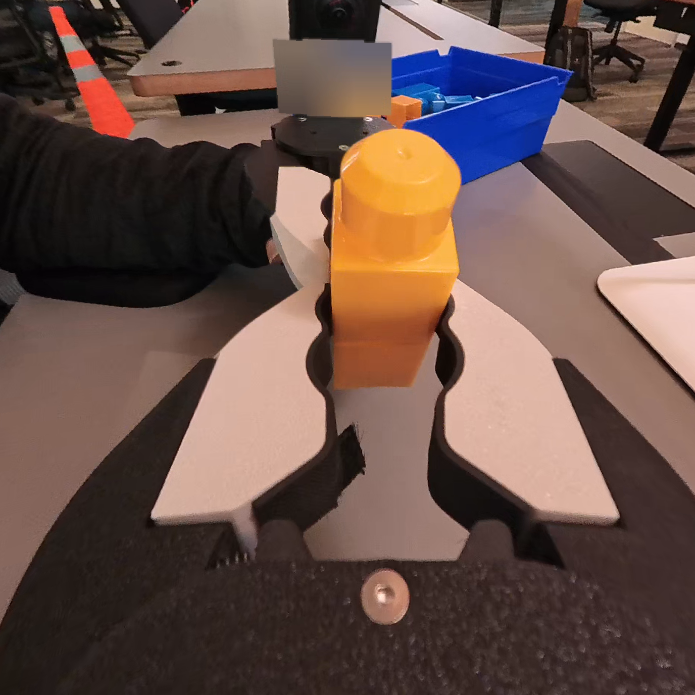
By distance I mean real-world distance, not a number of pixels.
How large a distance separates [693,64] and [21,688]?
2.752 m

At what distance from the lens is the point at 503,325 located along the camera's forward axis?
101 mm

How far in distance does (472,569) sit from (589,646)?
0.014m

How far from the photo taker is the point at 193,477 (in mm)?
72

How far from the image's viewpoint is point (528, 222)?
0.415m

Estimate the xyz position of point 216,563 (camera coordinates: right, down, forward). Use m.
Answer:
(-0.018, 0.030, 0.063)

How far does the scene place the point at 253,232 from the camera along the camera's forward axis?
0.315m

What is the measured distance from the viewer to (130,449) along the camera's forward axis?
7.8cm

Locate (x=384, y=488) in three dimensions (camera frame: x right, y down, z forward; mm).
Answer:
(23, 80, 242)

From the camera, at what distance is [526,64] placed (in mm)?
492

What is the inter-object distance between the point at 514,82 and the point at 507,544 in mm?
645

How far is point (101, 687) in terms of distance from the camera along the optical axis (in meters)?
0.049

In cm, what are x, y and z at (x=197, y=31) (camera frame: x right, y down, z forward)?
(-34.9, -75.4, 93.6)

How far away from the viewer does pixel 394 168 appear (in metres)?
0.081

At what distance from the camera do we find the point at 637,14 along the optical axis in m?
2.604
